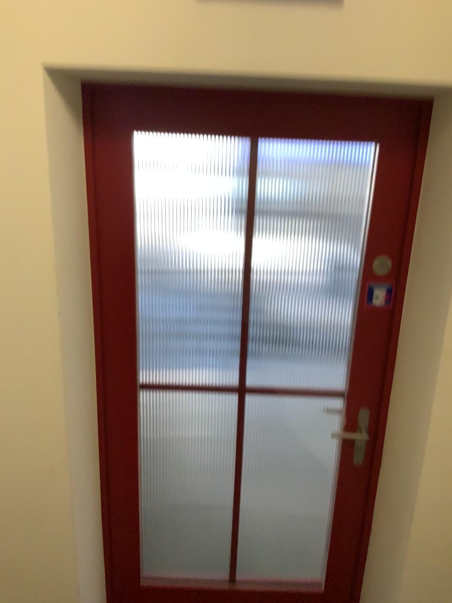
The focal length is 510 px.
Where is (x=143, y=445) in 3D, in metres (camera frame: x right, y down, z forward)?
(-0.55, 0.96, 3.34)

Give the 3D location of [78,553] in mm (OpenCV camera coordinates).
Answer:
(-473, 803, 1606)

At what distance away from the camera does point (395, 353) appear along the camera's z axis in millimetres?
1734

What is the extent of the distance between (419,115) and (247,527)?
7.03 ft

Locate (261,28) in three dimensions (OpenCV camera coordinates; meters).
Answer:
(0.08, -0.61, 1.14)

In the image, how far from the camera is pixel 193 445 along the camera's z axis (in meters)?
3.30

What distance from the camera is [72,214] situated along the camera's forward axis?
1466 mm

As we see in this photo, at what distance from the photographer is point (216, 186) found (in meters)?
1.63

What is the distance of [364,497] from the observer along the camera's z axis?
6.33 feet

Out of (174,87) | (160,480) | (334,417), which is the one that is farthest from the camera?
(160,480)

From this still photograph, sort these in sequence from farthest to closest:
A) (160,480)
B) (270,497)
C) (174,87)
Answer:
(160,480) > (270,497) > (174,87)

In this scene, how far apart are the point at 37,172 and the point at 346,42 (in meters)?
0.78

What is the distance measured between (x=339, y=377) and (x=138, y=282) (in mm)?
1622

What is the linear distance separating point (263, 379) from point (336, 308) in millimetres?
593

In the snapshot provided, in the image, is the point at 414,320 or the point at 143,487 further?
the point at 143,487

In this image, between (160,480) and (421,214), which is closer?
(421,214)

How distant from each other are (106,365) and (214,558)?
52.4 inches

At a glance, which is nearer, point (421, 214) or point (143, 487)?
point (421, 214)

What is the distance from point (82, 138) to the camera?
1516 mm

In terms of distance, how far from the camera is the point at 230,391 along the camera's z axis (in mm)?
1898

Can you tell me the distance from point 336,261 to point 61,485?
1683 millimetres

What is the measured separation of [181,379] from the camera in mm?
1852

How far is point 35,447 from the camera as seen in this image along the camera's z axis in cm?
148
